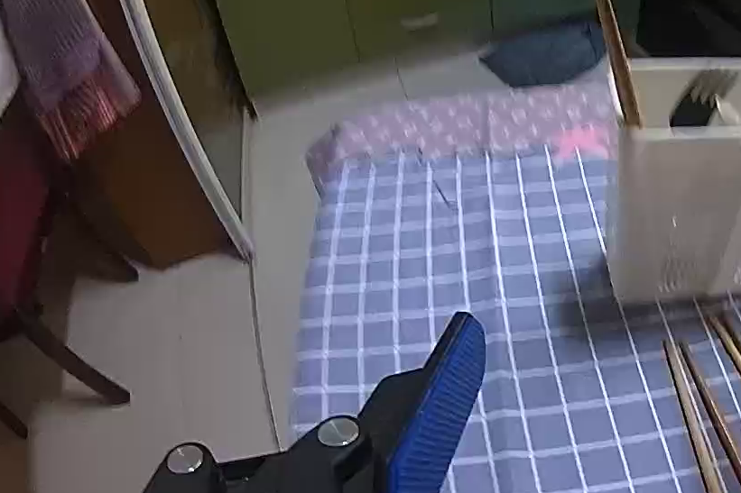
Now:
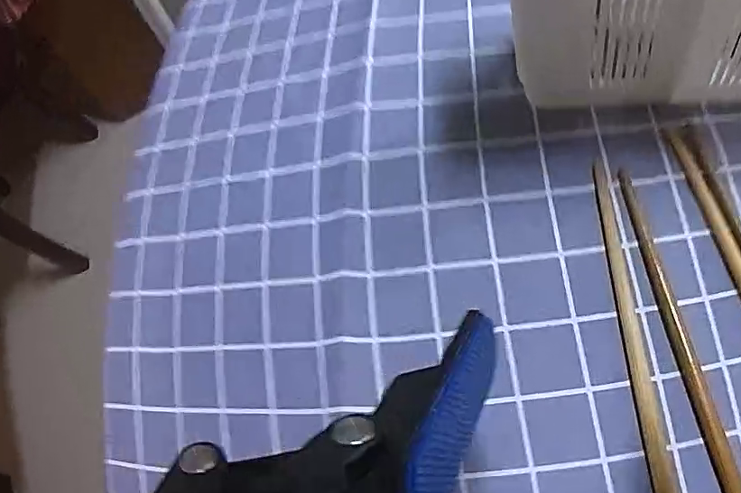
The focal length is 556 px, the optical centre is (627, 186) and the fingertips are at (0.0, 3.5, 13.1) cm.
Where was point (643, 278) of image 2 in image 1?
[702, 406]
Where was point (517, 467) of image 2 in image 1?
out of view
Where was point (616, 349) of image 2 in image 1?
[689, 450]
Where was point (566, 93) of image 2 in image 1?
[642, 295]
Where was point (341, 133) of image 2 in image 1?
[487, 321]
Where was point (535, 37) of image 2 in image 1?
[627, 265]
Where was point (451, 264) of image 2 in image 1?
[578, 404]
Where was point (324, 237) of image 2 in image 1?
[486, 391]
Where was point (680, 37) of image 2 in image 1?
[715, 259]
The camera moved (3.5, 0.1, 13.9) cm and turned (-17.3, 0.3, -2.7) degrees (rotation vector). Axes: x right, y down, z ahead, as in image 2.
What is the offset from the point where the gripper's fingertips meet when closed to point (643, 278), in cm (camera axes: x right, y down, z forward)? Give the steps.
In image 1: (702, 406)
Lens distortion: too large to triangulate
Depth ≈ 22.1 cm
Right of the camera = (x − centre x) × depth ÷ focal length = (643 − 627) × 22.1 ÷ 556 = 0.6 cm
Down from the camera = (y − centre y) × depth ÷ focal length = (278 − 186) × 22.1 ÷ 556 = 3.7 cm
From the fingertips = (right, down, depth) − fingertips = (0.6, 3.7, 22.1) − (0.0, 3.5, 13.1) = (0.6, 0.2, 9.0) cm
Between the fingers? no
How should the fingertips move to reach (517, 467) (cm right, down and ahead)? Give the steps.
In image 1: out of view, so can't triangulate
Depth ≈ 18.1 cm
Right of the camera ≈ -4.0 cm
Down from the camera ≈ 10.3 cm
From the fingertips = (right, down, depth) − fingertips = (-4.0, 10.3, 18.1) − (0.0, 3.5, 13.1) = (-4.0, 6.8, 5.0) cm
Between the fingers? no
